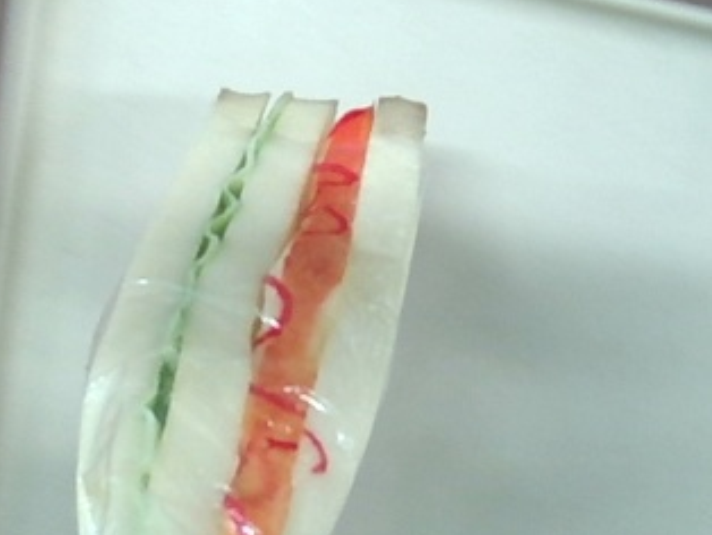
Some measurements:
Q1. The cream tray located at x=674, y=361 — depth?
A1. About 26.3 cm

Q2. Find out if the sandwich located at x=248, y=404 is farther than 8 cm from the camera
Return a boolean.
A2. True

Q3. Estimate the distance from the camera to the surface at x=123, y=318.
A3. About 13.6 cm

Q4. What's the distance from my viewpoint to the surface at x=638, y=94?
A4. About 24.7 cm

Q5. Checking: how far is the surface at x=39, y=232 from my camera right now?
A5. About 25.1 cm

Q6. Which is closer to where the photo was taken from, the surface at x=159, y=60 or the surface at x=300, y=134?
A6. The surface at x=300, y=134

Q7. please estimate depth for the surface at x=683, y=259
A7. About 25.6 cm

Q8. Find the depth of the surface at x=46, y=359.
A8. About 25.9 cm

